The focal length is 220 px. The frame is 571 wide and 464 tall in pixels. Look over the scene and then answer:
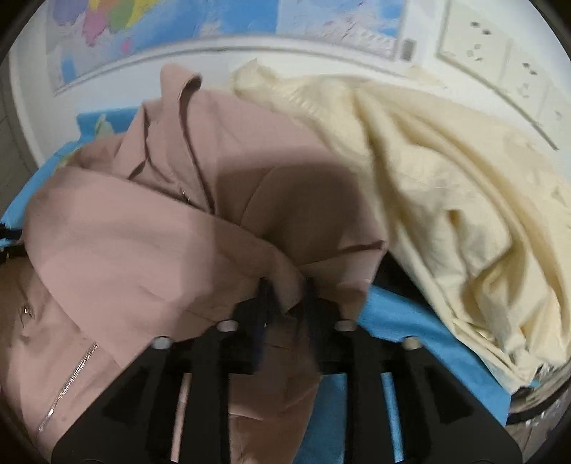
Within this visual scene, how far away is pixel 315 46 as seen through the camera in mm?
181

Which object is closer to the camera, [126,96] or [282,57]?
[282,57]

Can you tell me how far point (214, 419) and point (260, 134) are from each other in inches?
4.71

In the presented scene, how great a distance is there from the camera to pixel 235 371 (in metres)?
0.06

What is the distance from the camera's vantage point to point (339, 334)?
0.07 metres

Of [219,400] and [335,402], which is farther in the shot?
[335,402]

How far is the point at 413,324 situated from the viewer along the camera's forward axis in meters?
0.14

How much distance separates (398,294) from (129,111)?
1.706 feet

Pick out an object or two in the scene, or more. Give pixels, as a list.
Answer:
- cream garment (446, 178)

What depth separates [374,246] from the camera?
0.10m

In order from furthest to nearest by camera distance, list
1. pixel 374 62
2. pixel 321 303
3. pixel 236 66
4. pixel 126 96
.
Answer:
pixel 126 96 → pixel 236 66 → pixel 374 62 → pixel 321 303

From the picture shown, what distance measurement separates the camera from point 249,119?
10.8 cm

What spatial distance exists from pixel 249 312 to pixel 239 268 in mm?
42

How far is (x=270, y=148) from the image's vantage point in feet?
0.35

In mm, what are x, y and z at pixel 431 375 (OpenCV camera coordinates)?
(46, 44, 49)

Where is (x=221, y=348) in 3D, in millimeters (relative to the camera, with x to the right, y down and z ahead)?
(-22, 37, 65)

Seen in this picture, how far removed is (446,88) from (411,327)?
251 mm

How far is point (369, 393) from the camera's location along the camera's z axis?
0.05 meters
